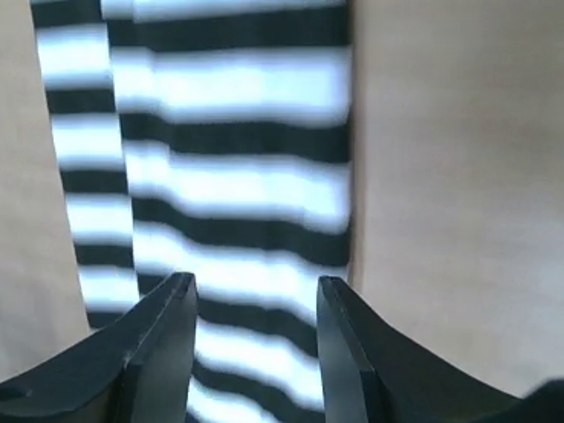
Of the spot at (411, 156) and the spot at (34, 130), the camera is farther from the spot at (34, 130).
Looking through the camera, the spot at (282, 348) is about 256 millimetres away.
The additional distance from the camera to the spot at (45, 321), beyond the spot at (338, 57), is 163 millimetres.
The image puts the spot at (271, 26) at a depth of 206 millimetres.
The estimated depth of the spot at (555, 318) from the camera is 190 millimetres.
